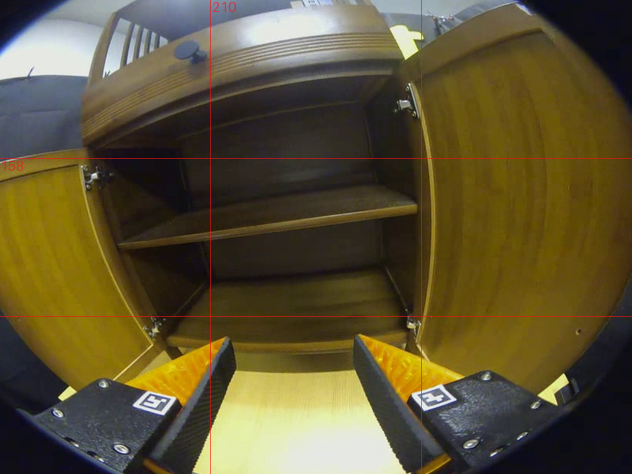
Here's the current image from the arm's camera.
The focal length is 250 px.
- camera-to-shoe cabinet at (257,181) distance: 62cm
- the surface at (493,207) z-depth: 17cm
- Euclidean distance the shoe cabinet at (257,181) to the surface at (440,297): 53cm
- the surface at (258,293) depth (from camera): 65cm
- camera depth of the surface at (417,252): 38cm
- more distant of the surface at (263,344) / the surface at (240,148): The surface at (240,148)
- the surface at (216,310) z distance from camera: 58cm
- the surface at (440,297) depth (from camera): 30cm
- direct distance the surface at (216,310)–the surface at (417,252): 50cm
